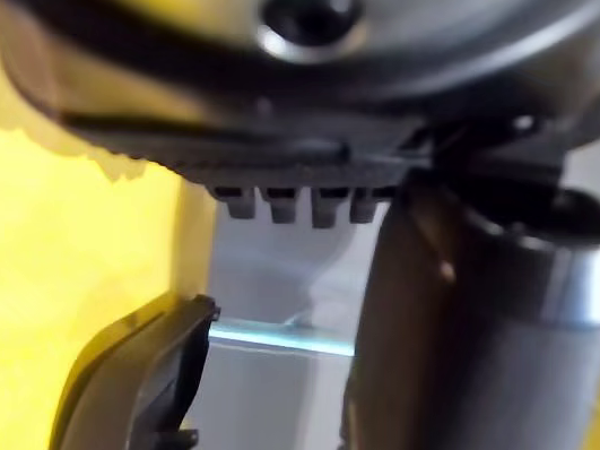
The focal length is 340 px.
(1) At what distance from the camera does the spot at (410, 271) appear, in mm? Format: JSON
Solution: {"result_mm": 59}
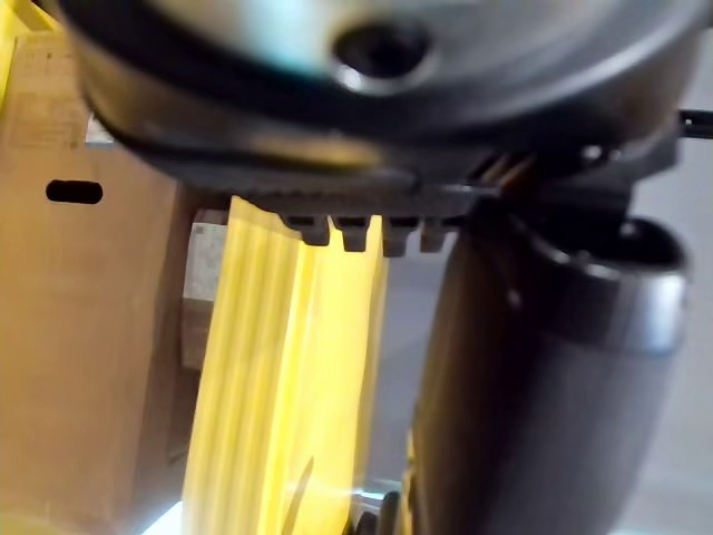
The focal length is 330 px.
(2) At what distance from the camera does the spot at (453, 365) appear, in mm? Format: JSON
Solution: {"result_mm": 66}
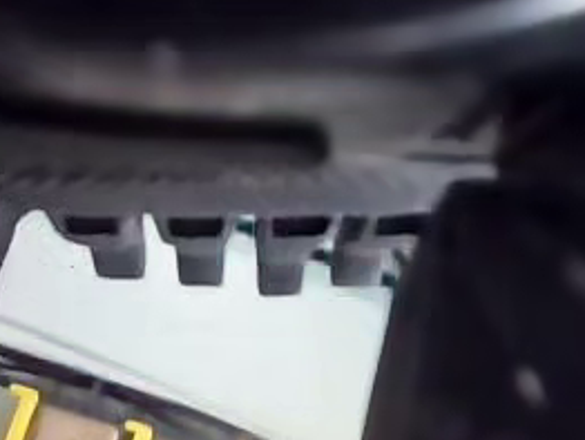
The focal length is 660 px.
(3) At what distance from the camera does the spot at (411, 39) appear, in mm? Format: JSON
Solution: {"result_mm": 55}
